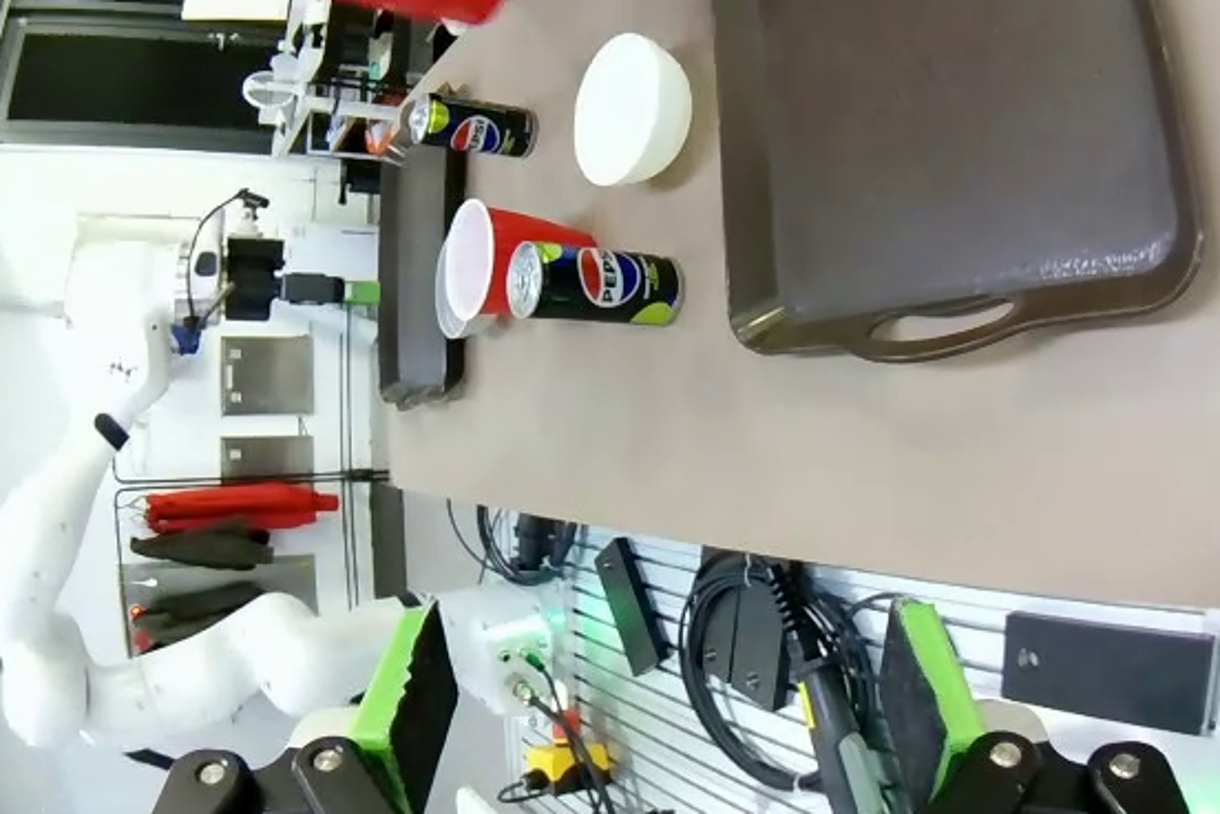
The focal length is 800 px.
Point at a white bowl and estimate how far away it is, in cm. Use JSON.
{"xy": [633, 100], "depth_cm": 53.4}
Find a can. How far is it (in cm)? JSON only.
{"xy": [553, 282], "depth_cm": 50.8}
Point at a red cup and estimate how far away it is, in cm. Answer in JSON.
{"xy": [480, 244], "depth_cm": 60.8}
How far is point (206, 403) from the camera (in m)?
3.58
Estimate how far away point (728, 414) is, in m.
0.53
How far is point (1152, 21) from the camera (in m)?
0.26
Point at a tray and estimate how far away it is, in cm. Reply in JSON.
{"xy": [951, 129], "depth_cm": 37.4}
